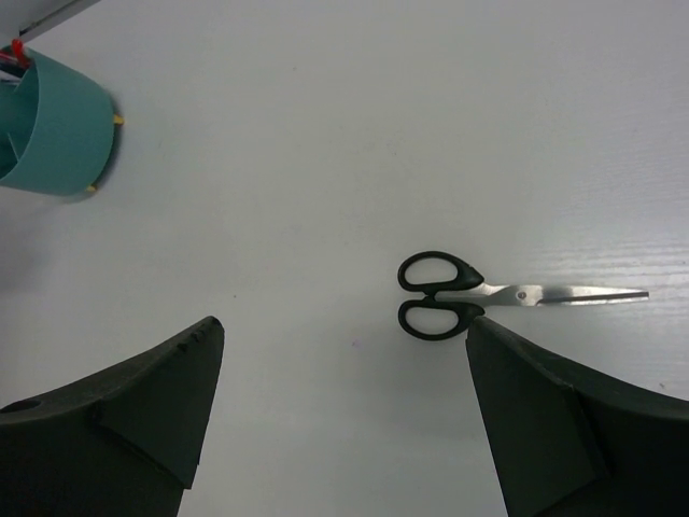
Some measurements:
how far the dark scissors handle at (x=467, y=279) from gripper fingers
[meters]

approximately 0.168m

